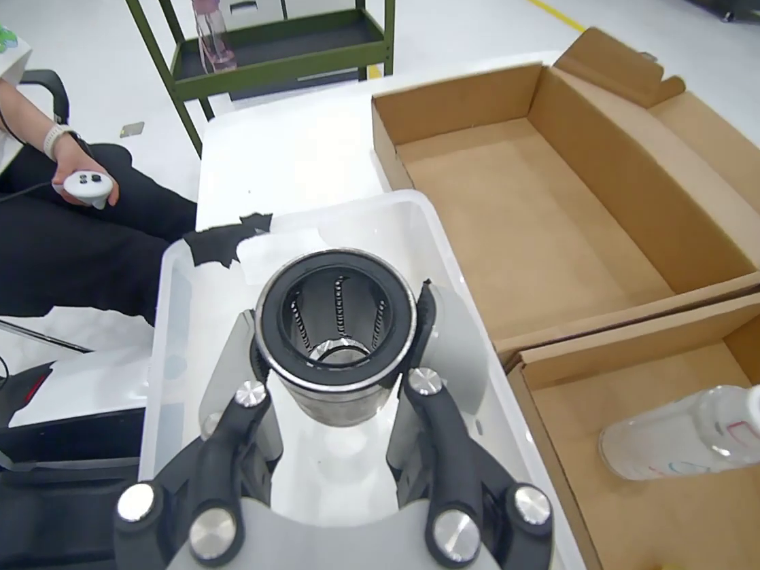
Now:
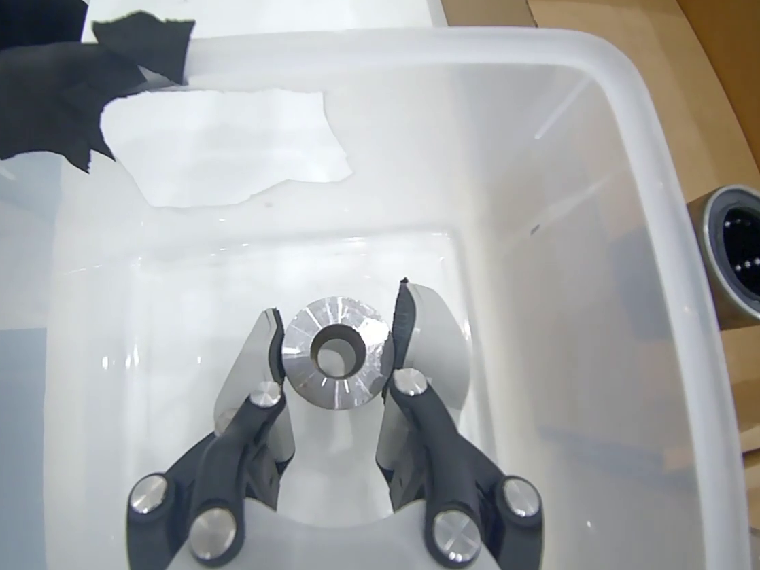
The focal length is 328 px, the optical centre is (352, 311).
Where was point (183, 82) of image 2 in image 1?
[269, 231]
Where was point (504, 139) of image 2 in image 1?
[398, 230]
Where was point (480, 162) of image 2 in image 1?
[395, 242]
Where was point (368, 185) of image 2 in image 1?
hidden
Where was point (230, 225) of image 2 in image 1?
hidden
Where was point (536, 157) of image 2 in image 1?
[412, 234]
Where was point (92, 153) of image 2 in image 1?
[232, 260]
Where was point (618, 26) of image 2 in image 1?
[491, 156]
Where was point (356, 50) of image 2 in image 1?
[326, 212]
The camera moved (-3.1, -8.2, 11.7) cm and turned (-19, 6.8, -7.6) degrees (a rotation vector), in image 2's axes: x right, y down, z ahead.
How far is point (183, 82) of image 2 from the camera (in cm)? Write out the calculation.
In image 1: (269, 231)
Lens distortion: too large to triangulate
Depth ≈ 7.8 cm
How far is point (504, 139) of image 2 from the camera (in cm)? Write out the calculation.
In image 1: (398, 230)
Lens distortion: small
With the camera's turn undone = (398, 230) rotated by (19, -6.8, 7.6) degrees = (382, 107)
Parallax in x = 382 - 504 = -122 px
Pixels from centre = 382 - 352 = 30 px
Depth = (focal length · move right - pixels from centre · move ahead) / parallax = (328 · (-3.1) - 30 · 11.7) / (-122) = (-1016.8 - 351) / (-122) = -1367.8 / (-122) = 11.2 cm
